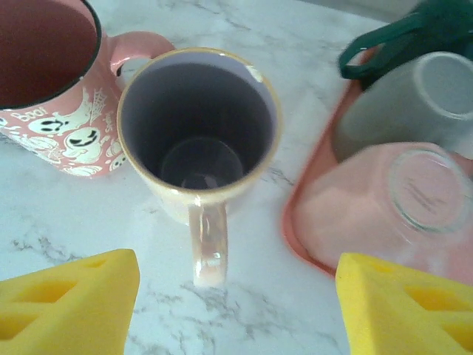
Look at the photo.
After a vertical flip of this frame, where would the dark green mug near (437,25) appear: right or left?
right
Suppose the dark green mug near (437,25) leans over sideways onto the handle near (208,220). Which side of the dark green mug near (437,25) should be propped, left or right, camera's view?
left
